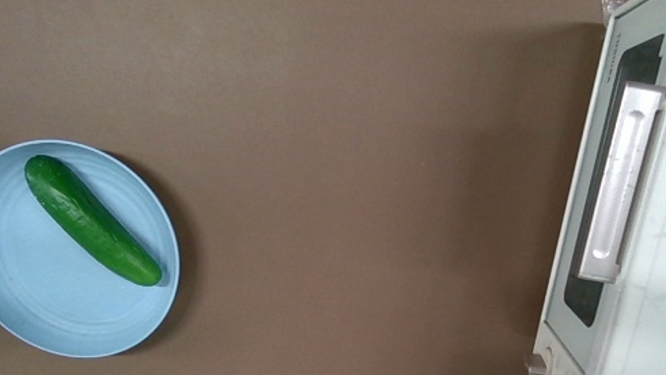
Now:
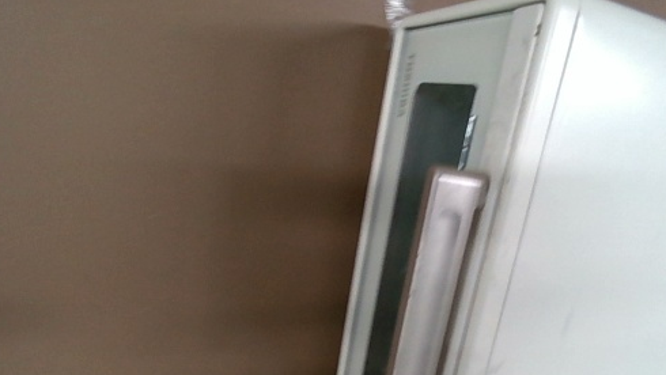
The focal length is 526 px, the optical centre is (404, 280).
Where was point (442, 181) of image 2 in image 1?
[631, 90]
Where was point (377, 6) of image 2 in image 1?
[596, 7]
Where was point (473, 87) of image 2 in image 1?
[661, 37]
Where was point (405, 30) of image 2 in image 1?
[615, 18]
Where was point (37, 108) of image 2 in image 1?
[365, 90]
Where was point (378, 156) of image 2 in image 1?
[589, 121]
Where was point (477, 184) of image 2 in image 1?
[658, 93]
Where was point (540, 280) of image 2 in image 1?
out of view
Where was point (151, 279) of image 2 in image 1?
[416, 209]
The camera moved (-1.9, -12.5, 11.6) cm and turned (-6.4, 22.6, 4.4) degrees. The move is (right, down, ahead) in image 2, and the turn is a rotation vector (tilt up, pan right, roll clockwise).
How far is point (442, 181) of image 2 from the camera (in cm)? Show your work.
Same point in image 1: (631, 90)
Lens distortion: small
With the camera's turn undone = (631, 90) rotated by (6.4, -22.6, -4.4) degrees = (399, 30)
Parallax in y = 30 - 181 = -151 px
Pixels from centre = 30 - 280 = -250 px
Depth = (focal length * move down - pixels from centre * move ahead) / parallax = (526 * (-12.5) - (-250) * 11.6) / (-151) = (-6575 - (-2900)) / (-151) = -3675 / (-151) = 24.3 cm
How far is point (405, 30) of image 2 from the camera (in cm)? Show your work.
Same point in image 1: (615, 18)
Lens distortion: small
With the camera's turn undone = (615, 18) rotated by (6.4, -22.6, -4.4) degrees = (381, -47)
Parallax in y = -47 - 30 = -77 px
Pixels from centre = -47 - 280 = -327 px
Depth = (focal length * move down - pixels from centre * move ahead) / parallax = (526 * (-12.5) - (-327) * 11.6) / (-77) = (-6575 - (-3793.2)) / (-77) = -2781.8 / (-77) = 36.1 cm
